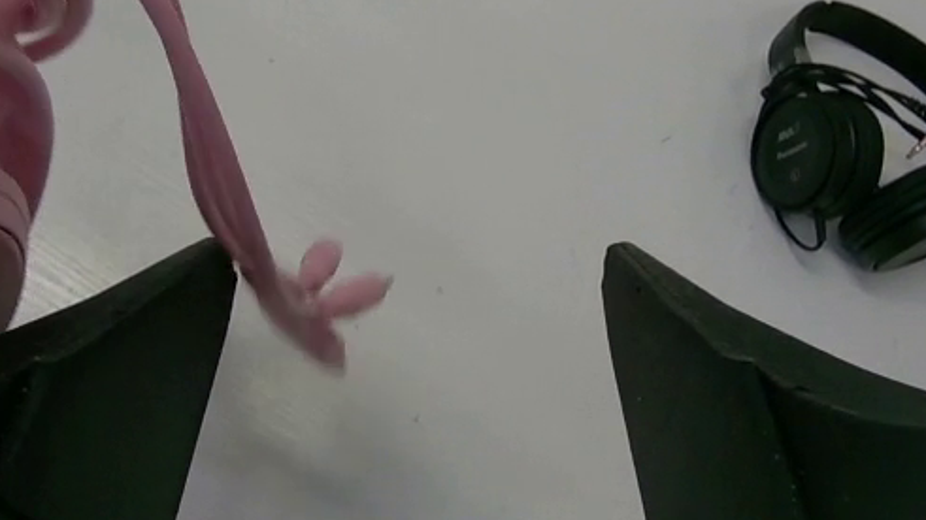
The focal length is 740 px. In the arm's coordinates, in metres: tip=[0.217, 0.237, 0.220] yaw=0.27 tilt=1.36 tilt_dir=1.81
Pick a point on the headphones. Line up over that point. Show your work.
Headphones: pixel (817, 136)
Going straight down, the gripper lands at: (380, 420)
Gap right in the picture ≈ 0.215 m
Gap up in the picture ≈ 0.135 m
Picture right, in the arm's axes = (cos(yaw), sin(yaw)) = (cos(0.27), sin(0.27)) = (0.964, 0.267)
Picture up, in the arm's axes = (-sin(yaw), cos(yaw)) = (-0.267, 0.964)
Move = gap right * picture right + gap up * picture up = 0.215 * (0.964, 0.267) + 0.135 * (-0.267, 0.964) = (0.171, 0.188) m
New position = tip + move = (0.217, 0.237) + (0.171, 0.188) = (0.388, 0.425) m
Distance to move = sqrt(0.171^2 + 0.188^2) = 0.254 m
Already lined up (within 0.02 m)? 0.254 >= 0.02, so no
